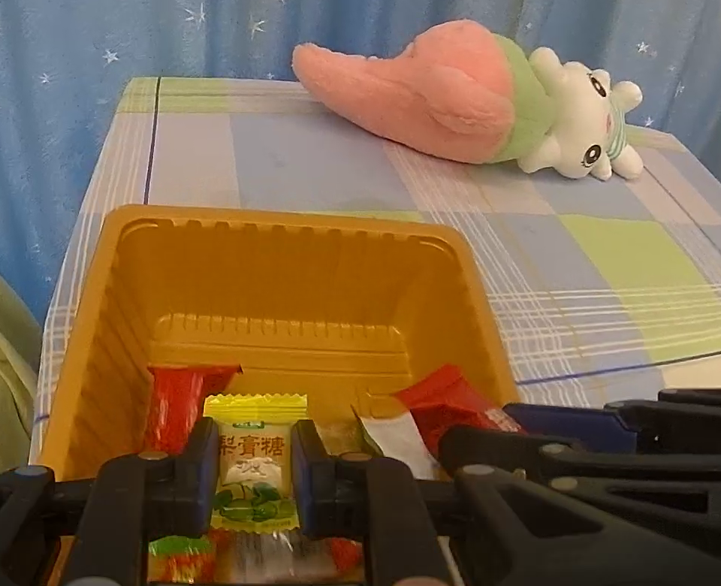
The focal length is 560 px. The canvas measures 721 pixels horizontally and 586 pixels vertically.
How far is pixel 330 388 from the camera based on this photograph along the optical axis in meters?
0.323

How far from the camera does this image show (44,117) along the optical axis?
0.630 meters

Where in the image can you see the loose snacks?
(190,403)

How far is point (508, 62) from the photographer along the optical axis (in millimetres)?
473

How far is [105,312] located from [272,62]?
1.674 feet

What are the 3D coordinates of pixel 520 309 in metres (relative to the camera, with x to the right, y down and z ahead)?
(0.121, 0.012, 0.409)

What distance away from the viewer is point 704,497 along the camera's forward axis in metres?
0.105

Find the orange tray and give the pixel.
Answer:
(288,271)

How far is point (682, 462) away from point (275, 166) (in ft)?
1.384

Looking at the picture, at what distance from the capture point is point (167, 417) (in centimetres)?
25.4

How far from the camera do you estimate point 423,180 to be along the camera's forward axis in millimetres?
509

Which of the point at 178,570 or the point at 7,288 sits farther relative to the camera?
the point at 7,288

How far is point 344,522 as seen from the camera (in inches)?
3.88

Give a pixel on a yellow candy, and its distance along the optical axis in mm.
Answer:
(254, 466), 141 mm

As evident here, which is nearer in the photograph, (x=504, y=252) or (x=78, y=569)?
(x=78, y=569)

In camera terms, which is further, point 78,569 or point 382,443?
point 382,443

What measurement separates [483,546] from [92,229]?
1.230ft

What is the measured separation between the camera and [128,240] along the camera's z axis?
0.292 m

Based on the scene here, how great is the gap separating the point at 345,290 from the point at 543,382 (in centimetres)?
15.0

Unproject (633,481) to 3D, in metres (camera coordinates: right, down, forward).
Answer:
(0.069, 0.045, 0.120)
